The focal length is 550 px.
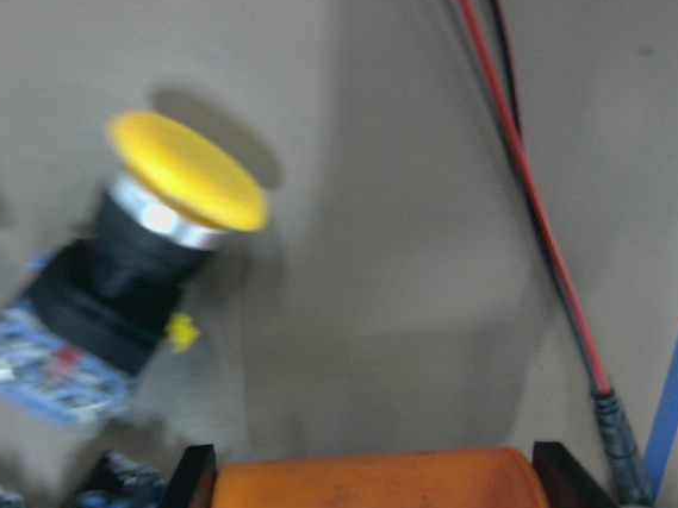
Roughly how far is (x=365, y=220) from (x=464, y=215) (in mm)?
29

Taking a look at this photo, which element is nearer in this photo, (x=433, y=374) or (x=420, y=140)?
(x=420, y=140)

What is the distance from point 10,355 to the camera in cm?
12.8

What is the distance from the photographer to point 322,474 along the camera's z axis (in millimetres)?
136

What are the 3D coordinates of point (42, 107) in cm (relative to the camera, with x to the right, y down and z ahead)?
(-7.4, -3.7, 13.7)

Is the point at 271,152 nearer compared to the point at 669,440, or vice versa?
the point at 271,152

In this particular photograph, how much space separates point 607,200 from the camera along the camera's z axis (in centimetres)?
16.2

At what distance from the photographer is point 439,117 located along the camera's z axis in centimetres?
14.8

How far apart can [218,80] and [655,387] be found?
0.559 ft

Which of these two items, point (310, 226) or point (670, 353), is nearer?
point (310, 226)

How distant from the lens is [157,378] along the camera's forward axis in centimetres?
16.7

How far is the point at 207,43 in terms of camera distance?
13.6 cm

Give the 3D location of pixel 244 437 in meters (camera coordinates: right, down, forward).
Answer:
(-0.031, 0.059, 0.178)

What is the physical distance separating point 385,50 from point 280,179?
0.140 ft

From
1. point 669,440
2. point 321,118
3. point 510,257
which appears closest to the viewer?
point 321,118

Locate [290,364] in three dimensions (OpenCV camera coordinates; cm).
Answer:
(-1.5, 3.4, 17.0)

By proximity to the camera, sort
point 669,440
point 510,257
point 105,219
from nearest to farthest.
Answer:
point 105,219 < point 510,257 < point 669,440

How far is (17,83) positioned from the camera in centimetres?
13.4

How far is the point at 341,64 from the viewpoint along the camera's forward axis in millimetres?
141

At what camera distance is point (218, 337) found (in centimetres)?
16.4

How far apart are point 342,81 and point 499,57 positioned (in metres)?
0.041

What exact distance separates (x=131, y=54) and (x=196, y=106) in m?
0.019

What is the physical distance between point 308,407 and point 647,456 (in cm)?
12.4
